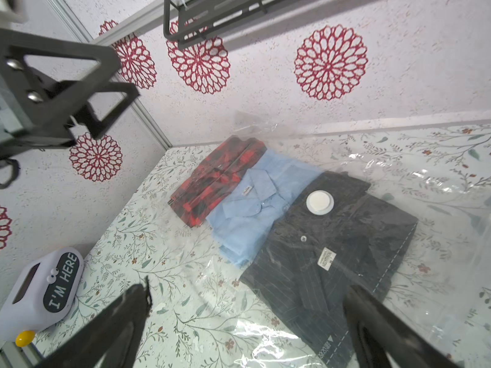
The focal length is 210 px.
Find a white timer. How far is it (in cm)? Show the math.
Position in the image: (37, 305)
Edges: (16, 281), (68, 310)
Size in pixels = sqrt((68 - 16)**2 + (310 - 281)**2) = 60 px
Actual size ~ 15.1 cm
Distance = focal length * actual size / size in pixels = 210 * 15.1 / 60 = 52.9 cm
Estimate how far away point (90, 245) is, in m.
0.743
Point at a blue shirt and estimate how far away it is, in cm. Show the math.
Position in the image: (241, 219)
Edges: (220, 250), (292, 159)
Size in pixels = sqrt((292 - 220)**2 + (250 - 159)**2) = 116 px
Actual size ~ 28.8 cm
Distance = focal length * actual size / size in pixels = 210 * 28.8 / 116 = 52.1 cm
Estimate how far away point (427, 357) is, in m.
0.060
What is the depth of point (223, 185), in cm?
59.4
